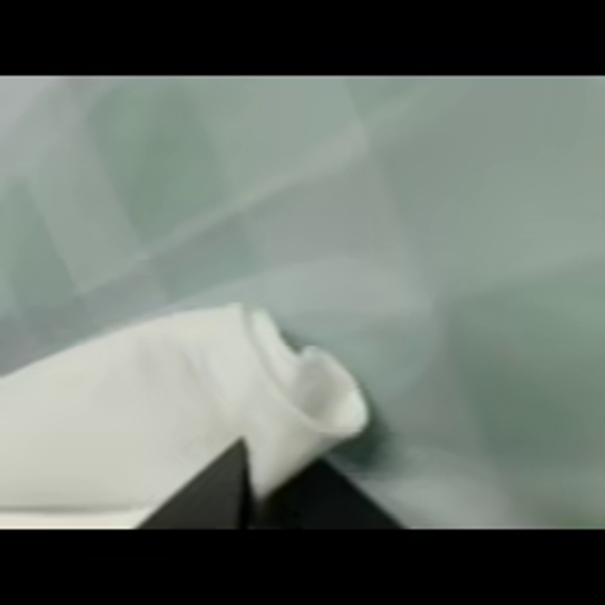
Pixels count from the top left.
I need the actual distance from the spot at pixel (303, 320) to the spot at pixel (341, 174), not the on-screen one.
Around 4.3 cm
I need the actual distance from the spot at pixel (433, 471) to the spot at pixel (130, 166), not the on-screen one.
Around 12.1 cm
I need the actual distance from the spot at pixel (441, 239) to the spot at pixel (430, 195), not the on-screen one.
Around 0.9 cm
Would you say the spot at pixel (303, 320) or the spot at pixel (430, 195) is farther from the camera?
The spot at pixel (303, 320)
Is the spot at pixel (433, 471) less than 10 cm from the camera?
No
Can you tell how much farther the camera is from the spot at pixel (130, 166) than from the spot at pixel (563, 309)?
Around 5.8 cm
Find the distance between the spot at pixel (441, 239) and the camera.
Around 13.3 cm
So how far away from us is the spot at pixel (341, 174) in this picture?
Around 14.0 cm
